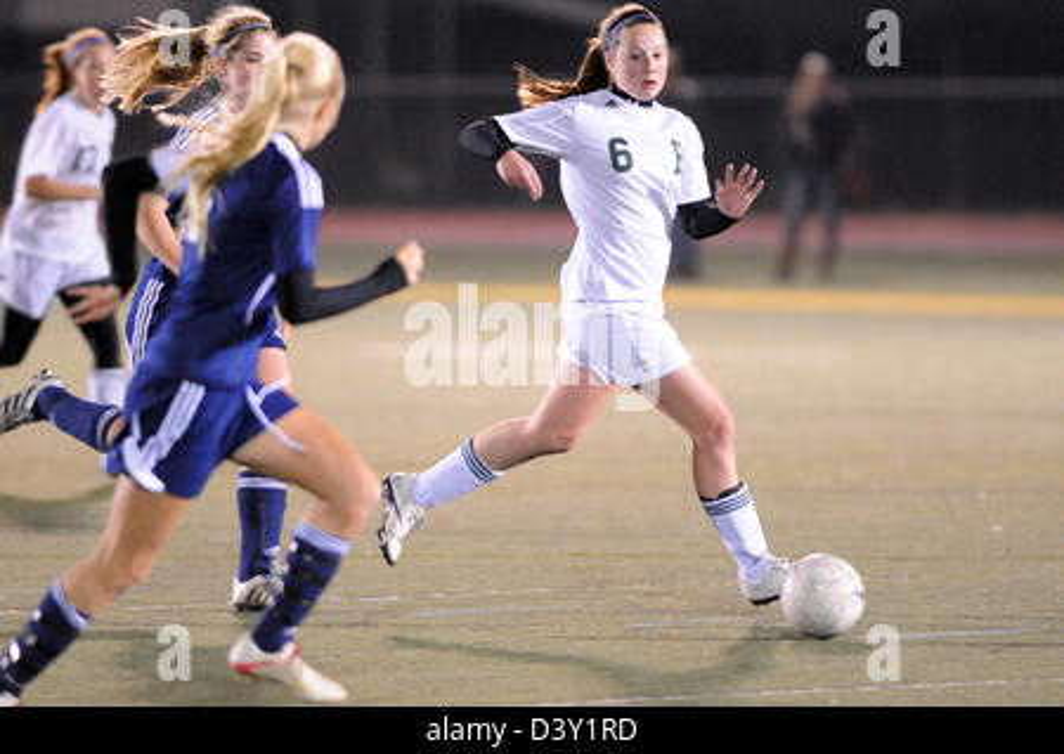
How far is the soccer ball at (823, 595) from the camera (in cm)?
1347.7
